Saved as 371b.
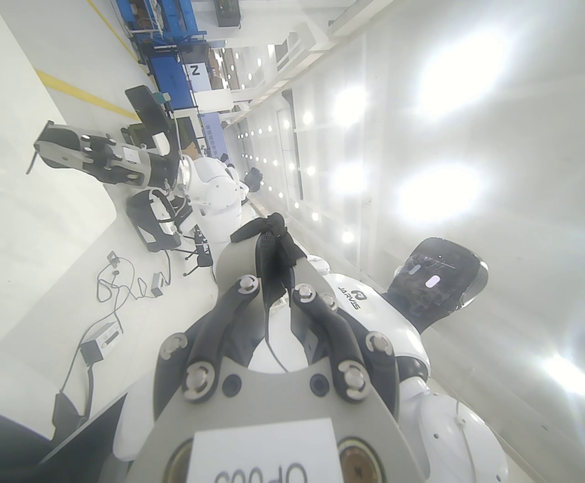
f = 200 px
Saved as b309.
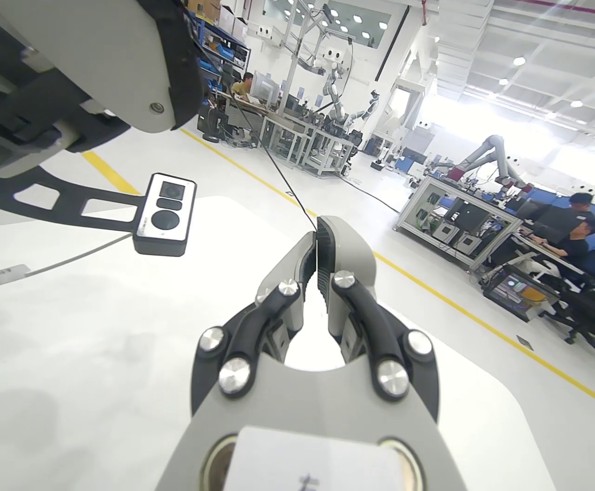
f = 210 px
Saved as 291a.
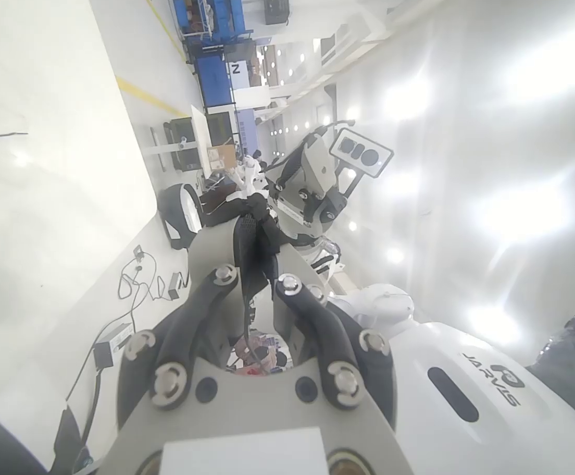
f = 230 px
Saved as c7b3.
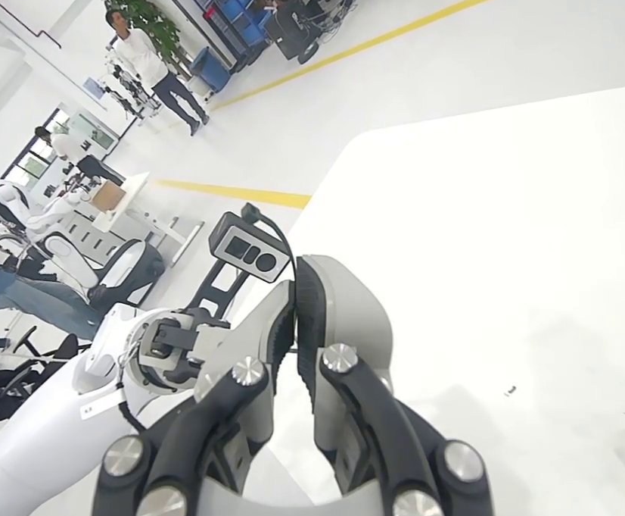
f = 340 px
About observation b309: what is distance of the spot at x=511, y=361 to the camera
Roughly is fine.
1.7 m

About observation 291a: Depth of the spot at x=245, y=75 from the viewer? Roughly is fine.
5.8 m

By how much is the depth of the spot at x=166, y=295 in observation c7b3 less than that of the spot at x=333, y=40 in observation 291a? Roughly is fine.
3.0 m

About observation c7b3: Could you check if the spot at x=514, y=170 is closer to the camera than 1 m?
yes

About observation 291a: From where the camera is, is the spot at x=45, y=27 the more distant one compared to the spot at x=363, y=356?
yes

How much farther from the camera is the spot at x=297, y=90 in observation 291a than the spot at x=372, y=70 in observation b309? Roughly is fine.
1.2 m

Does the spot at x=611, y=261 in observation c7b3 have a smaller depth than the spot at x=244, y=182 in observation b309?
yes

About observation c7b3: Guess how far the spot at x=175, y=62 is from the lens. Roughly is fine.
5.0 m

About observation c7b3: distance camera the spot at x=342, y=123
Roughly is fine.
2.4 m

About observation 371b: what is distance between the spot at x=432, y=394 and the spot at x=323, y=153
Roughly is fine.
5.9 m

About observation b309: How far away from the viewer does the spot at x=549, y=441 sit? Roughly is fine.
1.2 m

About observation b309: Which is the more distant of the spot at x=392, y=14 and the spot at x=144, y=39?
the spot at x=392, y=14

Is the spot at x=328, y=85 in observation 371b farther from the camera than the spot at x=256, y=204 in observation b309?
yes

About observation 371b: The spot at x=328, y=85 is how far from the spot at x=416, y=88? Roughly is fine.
2.3 m

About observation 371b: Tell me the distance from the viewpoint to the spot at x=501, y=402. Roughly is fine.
3.2 m

